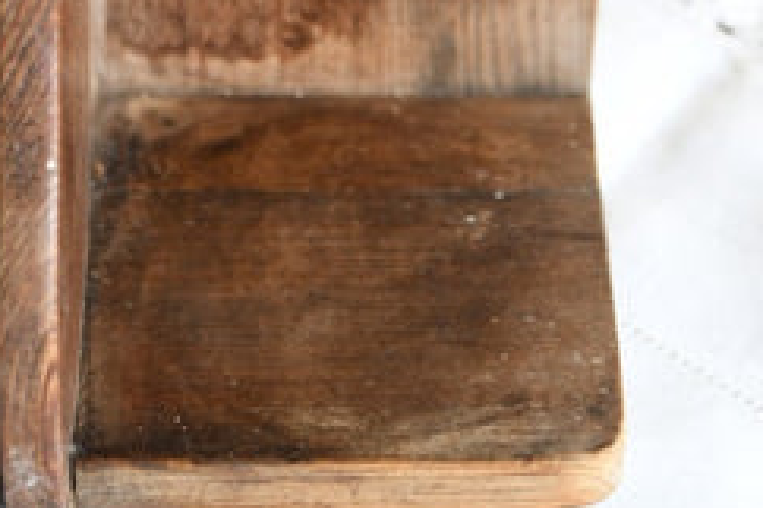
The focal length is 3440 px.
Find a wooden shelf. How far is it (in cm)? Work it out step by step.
Location: (348, 307)
Edges: (89, 307), (606, 307)
Span in pixels = 606 − 89 = 517 px
Physical span ≈ 11.9 cm
Depth = focal length × physical span ÷ span in pixels = 3440 × 11.9 ÷ 517 = 79.2 cm
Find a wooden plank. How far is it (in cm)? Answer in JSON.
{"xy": [36, 23], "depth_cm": 72.2}
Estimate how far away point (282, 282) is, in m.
0.796
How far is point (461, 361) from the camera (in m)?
0.774
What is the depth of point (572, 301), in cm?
79.0
